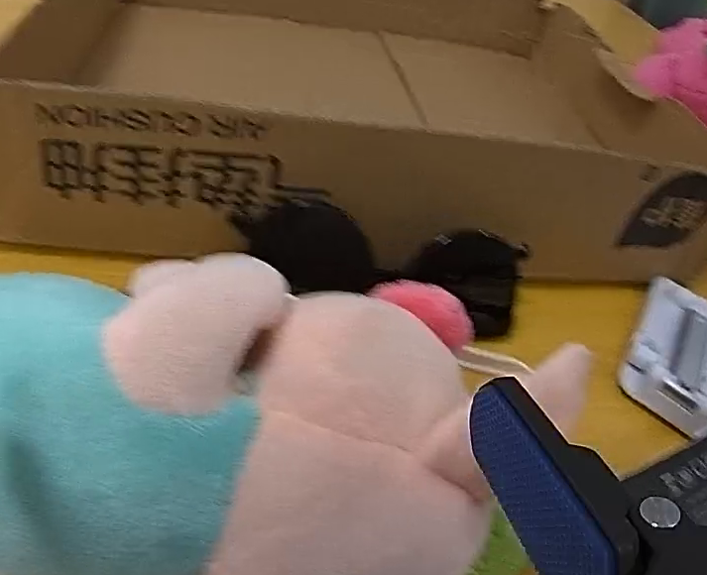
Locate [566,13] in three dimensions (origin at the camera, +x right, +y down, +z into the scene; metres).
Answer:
(0.223, -0.258, 0.536)

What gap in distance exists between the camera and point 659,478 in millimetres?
203

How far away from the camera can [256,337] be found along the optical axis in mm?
149

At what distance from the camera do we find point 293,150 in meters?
0.247

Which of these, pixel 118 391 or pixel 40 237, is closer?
pixel 118 391

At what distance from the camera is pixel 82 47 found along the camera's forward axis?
14.86 inches

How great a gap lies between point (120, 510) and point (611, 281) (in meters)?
0.313

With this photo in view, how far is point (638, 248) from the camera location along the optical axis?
33.1 centimetres

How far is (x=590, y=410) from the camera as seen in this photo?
0.919 feet

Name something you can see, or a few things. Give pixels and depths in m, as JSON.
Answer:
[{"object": "open brown cardboard carton", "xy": [335, 156], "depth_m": 0.252}, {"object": "black printed box", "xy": [703, 478], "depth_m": 0.207}, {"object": "black sunglasses", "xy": [474, 274], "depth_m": 0.284}, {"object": "pink-and-teal plush pig", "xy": [195, 443], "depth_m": 0.130}]

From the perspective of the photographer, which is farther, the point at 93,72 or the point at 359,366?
the point at 93,72

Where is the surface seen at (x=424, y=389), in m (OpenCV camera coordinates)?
(0.019, 0.026, 0.153)

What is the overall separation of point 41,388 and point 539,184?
23.8 cm

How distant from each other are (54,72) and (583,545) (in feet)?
1.174

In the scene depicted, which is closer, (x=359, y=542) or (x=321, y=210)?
(x=359, y=542)

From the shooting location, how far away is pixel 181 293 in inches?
5.47

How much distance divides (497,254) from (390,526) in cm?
16.9

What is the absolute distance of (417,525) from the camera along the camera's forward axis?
0.464ft
